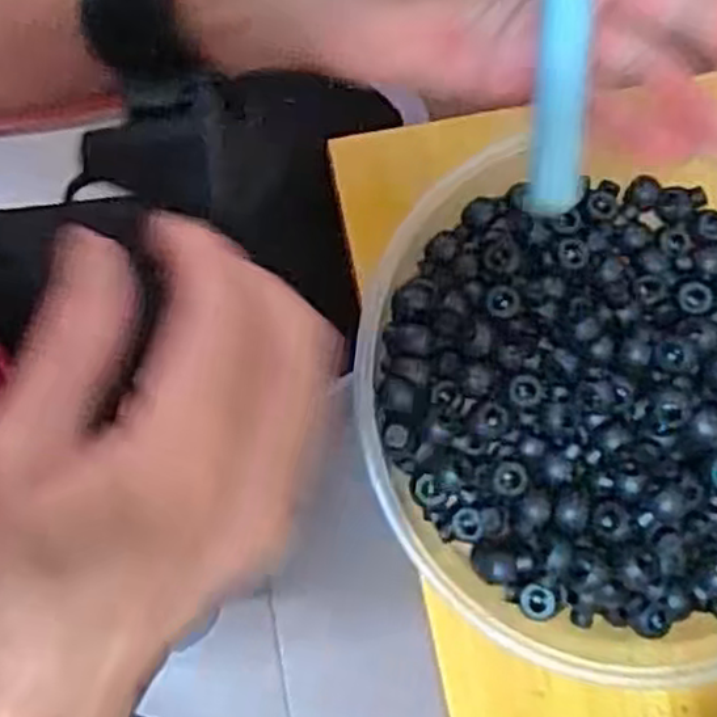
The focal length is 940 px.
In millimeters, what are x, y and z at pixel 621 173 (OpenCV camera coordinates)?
(121, -86, 439)

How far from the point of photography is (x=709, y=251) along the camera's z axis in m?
0.43

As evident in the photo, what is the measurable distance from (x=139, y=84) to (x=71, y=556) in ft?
0.52

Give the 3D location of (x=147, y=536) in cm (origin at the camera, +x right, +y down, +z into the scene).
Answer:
(-4.6, 3.8, 20.8)

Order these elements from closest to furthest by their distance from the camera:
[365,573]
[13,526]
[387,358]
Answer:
[13,526] → [387,358] → [365,573]

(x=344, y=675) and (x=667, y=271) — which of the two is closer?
(x=667, y=271)

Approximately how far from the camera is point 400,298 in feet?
1.35

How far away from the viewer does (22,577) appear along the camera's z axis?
0.21m

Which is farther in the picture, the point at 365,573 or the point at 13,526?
the point at 365,573

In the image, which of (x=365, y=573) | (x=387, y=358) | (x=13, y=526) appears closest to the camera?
(x=13, y=526)

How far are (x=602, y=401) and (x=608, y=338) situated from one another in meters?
0.03

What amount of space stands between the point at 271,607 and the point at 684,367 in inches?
22.66

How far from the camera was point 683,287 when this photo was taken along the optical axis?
0.43 m

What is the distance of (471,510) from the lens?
1.383 feet

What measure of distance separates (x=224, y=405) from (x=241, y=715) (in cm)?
75.6

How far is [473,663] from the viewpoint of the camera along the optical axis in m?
0.44

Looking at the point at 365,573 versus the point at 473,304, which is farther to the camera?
the point at 365,573

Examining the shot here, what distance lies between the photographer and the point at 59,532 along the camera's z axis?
0.21 m

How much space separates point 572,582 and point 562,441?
0.06 metres

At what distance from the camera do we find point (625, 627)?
43.0 cm

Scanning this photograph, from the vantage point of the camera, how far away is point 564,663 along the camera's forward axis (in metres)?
0.40

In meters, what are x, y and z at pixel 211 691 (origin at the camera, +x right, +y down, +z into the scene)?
(-0.136, 0.298, 0.901)

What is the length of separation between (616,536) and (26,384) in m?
0.28
